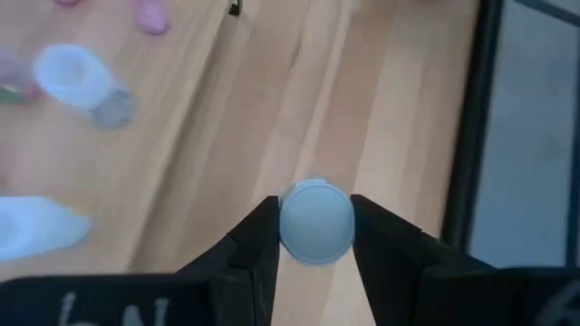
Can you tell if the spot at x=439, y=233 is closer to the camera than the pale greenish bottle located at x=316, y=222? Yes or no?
No.
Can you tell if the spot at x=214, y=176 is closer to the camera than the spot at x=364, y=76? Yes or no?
Yes.
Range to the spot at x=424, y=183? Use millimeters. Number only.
302
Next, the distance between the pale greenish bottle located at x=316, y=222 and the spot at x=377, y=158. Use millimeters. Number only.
216
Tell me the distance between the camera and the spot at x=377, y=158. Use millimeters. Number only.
297
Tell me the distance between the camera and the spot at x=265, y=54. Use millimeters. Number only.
293
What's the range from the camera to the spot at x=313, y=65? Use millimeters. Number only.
300
